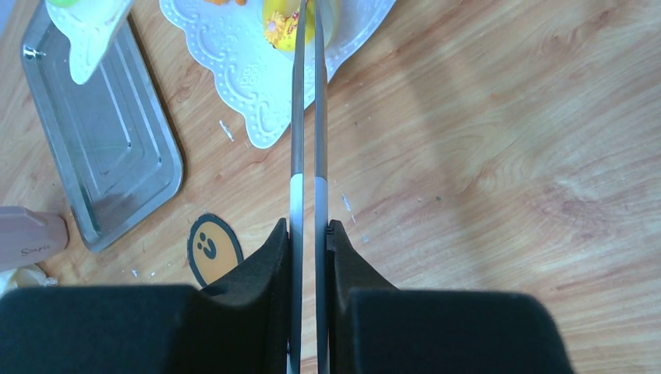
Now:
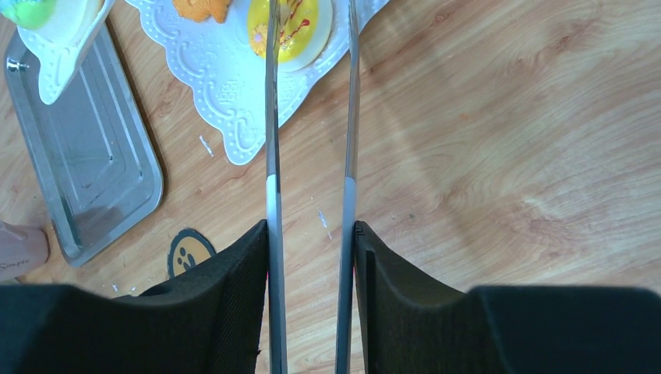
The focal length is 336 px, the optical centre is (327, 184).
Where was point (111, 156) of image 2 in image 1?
[129, 142]
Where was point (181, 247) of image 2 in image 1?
[201, 232]
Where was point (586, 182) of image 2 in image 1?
[624, 162]
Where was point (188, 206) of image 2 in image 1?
[207, 192]
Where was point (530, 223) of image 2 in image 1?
[563, 204]
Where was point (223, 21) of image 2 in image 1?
[244, 3]
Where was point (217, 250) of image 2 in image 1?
[238, 236]
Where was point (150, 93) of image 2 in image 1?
[168, 79]
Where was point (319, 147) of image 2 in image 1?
[343, 130]
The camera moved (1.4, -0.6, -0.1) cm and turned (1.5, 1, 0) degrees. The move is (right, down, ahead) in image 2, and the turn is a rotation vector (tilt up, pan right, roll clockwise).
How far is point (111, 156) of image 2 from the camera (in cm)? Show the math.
Match in image 1: (129, 142)
Lens distortion: small
With the camera's turn undone = (129, 142) rotated by (-1.5, -1, 0) degrees = (122, 151)
Disparity in x = 122 − 111 = 11 px
Pixels from centre = 122 − 327 = -205 px
Depth = (focal length × move right − pixels from centre × move ahead) ÷ disparity = (336 × 1.4 − (-205) × (-0.1)) ÷ 11 = (470.4 − 20.5) ÷ 11 = 449.9 ÷ 11 = 40.9 cm
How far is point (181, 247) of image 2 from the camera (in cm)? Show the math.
Match in image 1: (201, 232)
Lens distortion: small
With the camera's turn undone = (201, 232) rotated by (-1.5, -1, 0) degrees = (194, 241)
Disparity in x = 194 − 181 = 13 px
Pixels from centre = 194 − 327 = -133 px
Depth = (focal length × move right − pixels from centre × move ahead) ÷ disparity = (336 × 1.4 − (-133) × (-0.1)) ÷ 13 = (470.4 − 13.3) ÷ 13 = 457.1 ÷ 13 = 35.2 cm
